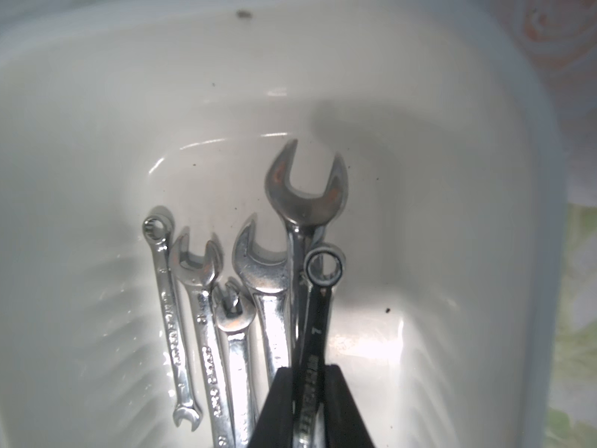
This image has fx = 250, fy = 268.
Q: I'd like the distance from the camera to the small wrench at (310, 372). No need to be exact. Answer in a sentence.
A: The depth is 9 centimeters.
Q: I'd like the distance from the camera to the steel wrench at (305, 229). No need to be exact. Answer in a sentence.
A: The depth is 11 centimeters.
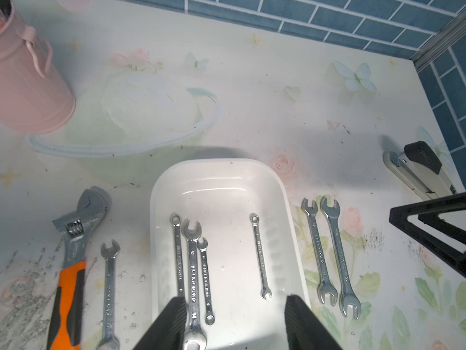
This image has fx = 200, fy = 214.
Q: I'd like the distance from the camera to the orange-handled wrench at (77, 225). No need to be exact. Answer in a sentence.
A: The depth is 24 centimeters.
Q: I'd like the distance from the camera to the small wrench at (349, 299). No need to be exact. Answer in a sentence.
A: The depth is 30 centimeters.
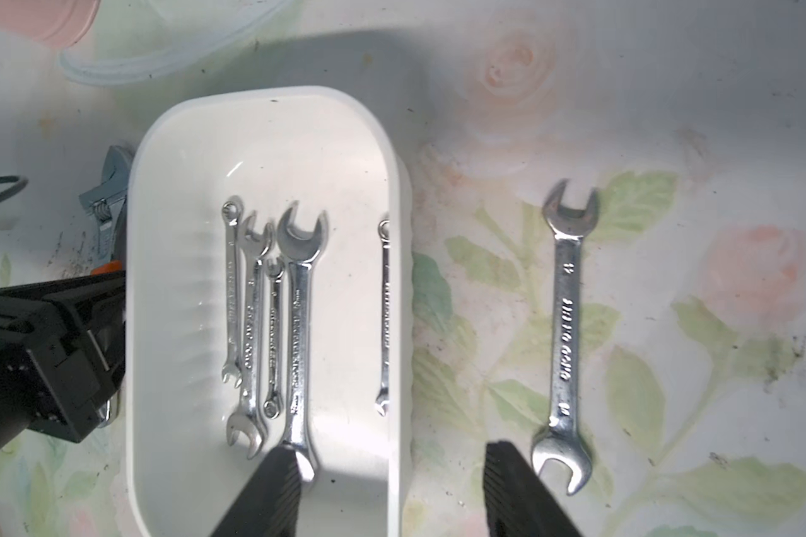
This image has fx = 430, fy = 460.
Q: I'd like the distance from the camera to the small wrench at (275, 263). No need to be exact. Answer in a sentence.
A: The depth is 29 centimeters.
Q: I'd like the distance from the camera to the open-end wrench at (245, 421). No need to be exact. Answer in a sentence.
A: The depth is 29 centimeters.
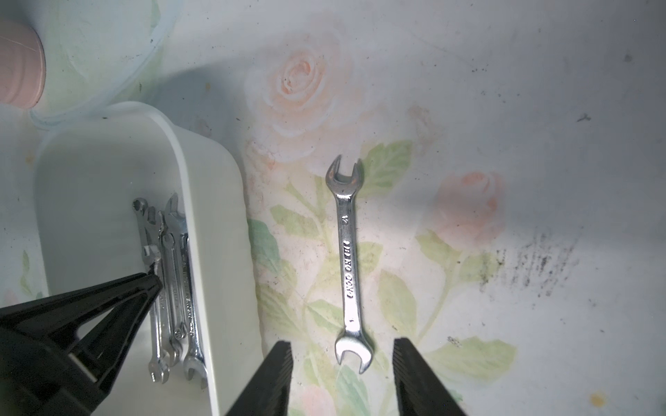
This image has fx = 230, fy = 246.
Q: I'd like the distance from the camera to the open-ended wrench at (151, 223). No need to be exact. Answer in a sentence.
A: The depth is 24 centimeters.
